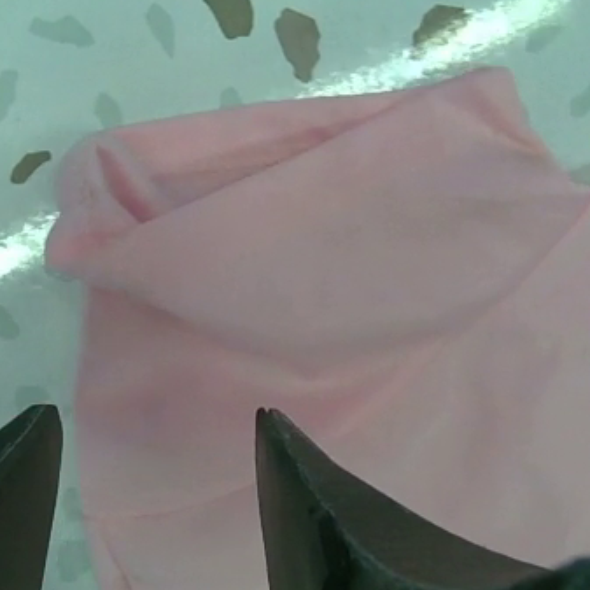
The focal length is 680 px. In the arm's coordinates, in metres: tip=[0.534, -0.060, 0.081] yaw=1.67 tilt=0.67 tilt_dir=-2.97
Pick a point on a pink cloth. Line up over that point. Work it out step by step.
Pink cloth: pixel (506, 342)
Where the gripper would land: (176, 348)
Error right in the picture ≈ 0.104 m
Error up in the picture ≈ 0.003 m
Picture right, in the arm's axes = (cos(yaw), sin(yaw)) = (cos(1.67), sin(1.67)) = (-0.099, 0.995)
Picture up, in the arm's axes = (-sin(yaw), cos(yaw)) = (-0.995, -0.099)
Move = error right * picture right + error up * picture up = 0.104 * (-0.099, 0.995) + 0.003 * (-0.995, -0.099) = (-0.013, 0.103) m
Target = tip + move = (0.534, -0.060) + (-0.013, 0.103) = (0.521, 0.043) m
Length of the move = sqrt((-0.013)^2 + 0.103^2) = 0.104 m
Lined up before moving (within 0.02 m)? 0.104 >= 0.02, so no
